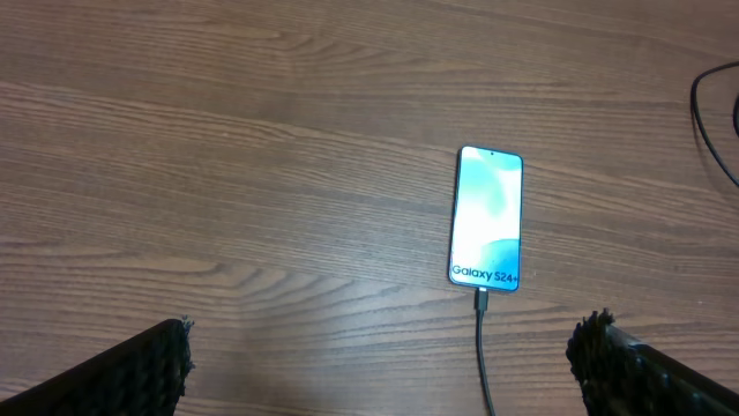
**Tell me how long the phone is, end to end. Use mm. Roughly is fine. Just the number.**
156

**The phone — how wide is it in reality? Use mm. Roughly is fine. Just the number.**
75

**The phone is how far from the camera? Use mm. Roughly is fine. Just the number.**
409

